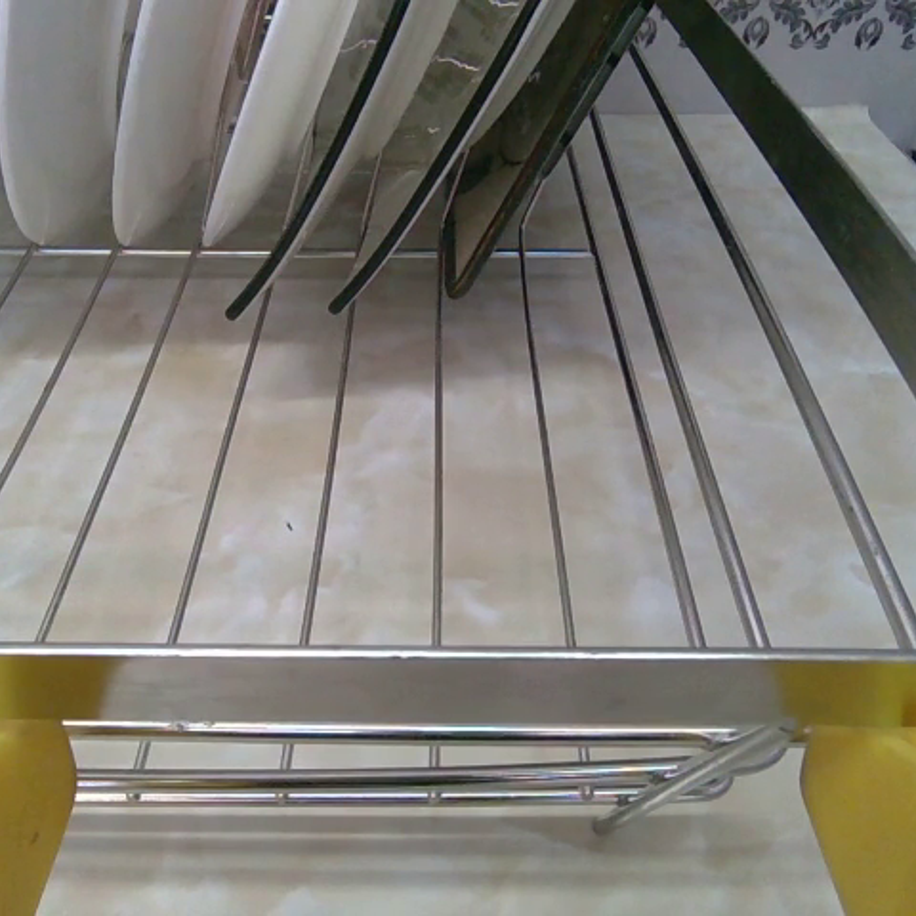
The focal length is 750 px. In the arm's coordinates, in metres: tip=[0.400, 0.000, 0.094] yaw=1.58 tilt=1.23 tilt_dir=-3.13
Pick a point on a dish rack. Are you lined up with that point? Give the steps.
Dish rack: at (722, 714)
Going straight down, the gripper lands at: (440, 749)
Error right in the image ≈ 0.030 m
Error up in the image ≈ -0.004 m
Image right, in the arm's axes = (cos(yaw), sin(yaw)) = (cos(1.58), sin(1.58)) = (-0.009, 1.000)
Image up, in the arm's axes = (-sin(yaw), cos(yaw)) = (-1.000, -0.009)
Move = error right · image right + error up · image up = 0.030 · (-0.009, 1.000) + (-0.004) · (-1.000, -0.009) = (0.004, 0.030) m
New position = tip + move = (0.400, 0.000) + (0.004, 0.030) = (0.404, 0.030) m
Length of the move = √(0.004² + 0.030²) = 0.030 m
Lined up (within 0.02 m)? 0.030 ≥ 0.02, so no
